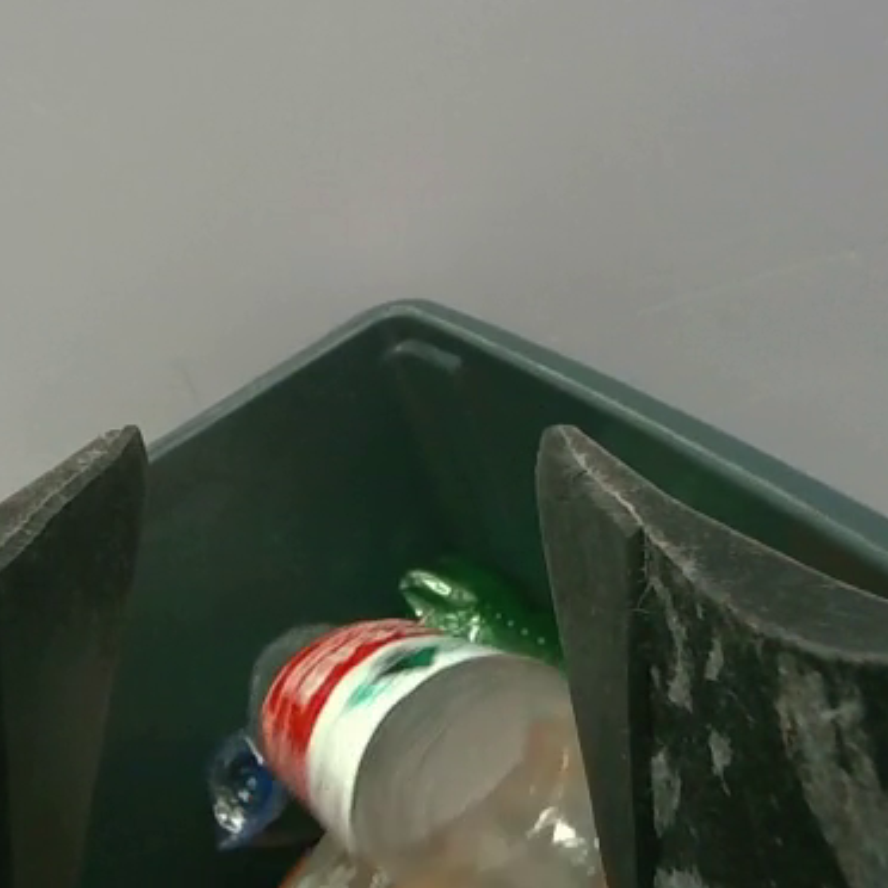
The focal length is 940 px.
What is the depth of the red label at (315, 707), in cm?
29.1
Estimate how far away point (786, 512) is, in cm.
22.0
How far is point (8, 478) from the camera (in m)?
0.456
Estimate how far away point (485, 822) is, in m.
0.246
